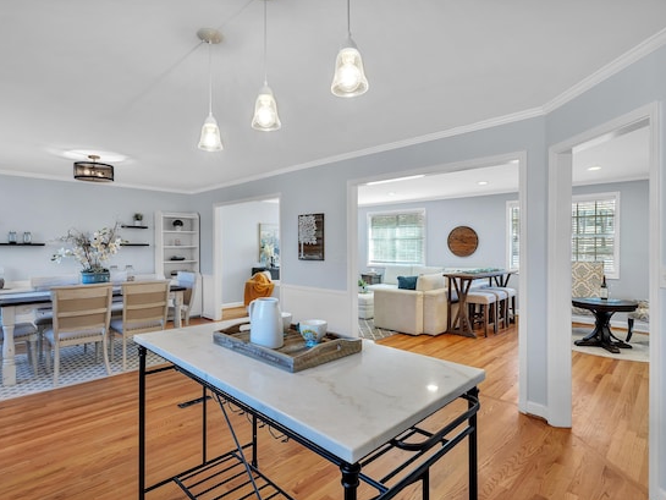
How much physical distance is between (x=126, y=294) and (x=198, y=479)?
7.27 ft

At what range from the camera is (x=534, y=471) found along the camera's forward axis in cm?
228

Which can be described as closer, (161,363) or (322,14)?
(322,14)

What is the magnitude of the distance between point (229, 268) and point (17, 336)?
4.33 m

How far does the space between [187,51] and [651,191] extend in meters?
2.51

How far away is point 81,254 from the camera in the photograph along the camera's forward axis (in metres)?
3.99

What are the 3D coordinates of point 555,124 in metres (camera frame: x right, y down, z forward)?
(1.56, -0.89, 2.72)

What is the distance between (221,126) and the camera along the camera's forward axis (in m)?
3.17

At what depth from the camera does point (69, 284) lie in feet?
14.7

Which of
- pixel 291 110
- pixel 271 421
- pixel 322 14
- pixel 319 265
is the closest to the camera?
pixel 271 421

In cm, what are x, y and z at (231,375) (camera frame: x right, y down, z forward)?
(-35, 43, 129)

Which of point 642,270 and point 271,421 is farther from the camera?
point 642,270

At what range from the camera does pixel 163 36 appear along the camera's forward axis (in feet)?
5.92

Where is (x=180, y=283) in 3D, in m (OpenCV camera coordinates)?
(-2.01, 0.43, 4.86)

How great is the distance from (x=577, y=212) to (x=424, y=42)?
6019mm

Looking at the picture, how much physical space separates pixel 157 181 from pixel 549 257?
545cm

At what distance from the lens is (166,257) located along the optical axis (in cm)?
659

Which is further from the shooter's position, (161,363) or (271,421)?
(161,363)

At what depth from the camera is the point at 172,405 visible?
3052 millimetres

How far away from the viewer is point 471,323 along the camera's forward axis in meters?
5.83

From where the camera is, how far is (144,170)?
16.4 feet

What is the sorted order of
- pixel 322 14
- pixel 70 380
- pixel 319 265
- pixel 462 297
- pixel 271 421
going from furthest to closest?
1. pixel 462 297
2. pixel 319 265
3. pixel 70 380
4. pixel 322 14
5. pixel 271 421

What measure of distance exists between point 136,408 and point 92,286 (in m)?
1.24
